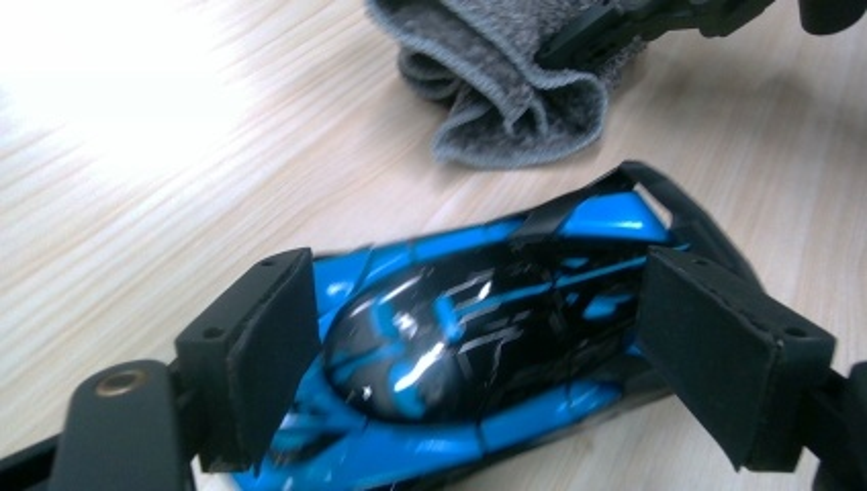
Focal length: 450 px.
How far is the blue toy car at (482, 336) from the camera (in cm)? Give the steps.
True size: about 6.2 cm
Edge pixels: (450, 232), (517, 449)
Apparent size = sqrt((517 - 450)^2 + (449 - 232)^2) = 227 px
Distance from the camera = focal length * true size / apparent size = 450 * 6.2 / 227 = 12.3 cm
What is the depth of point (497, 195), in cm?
17.7
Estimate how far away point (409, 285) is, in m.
0.123
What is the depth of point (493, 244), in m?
0.130
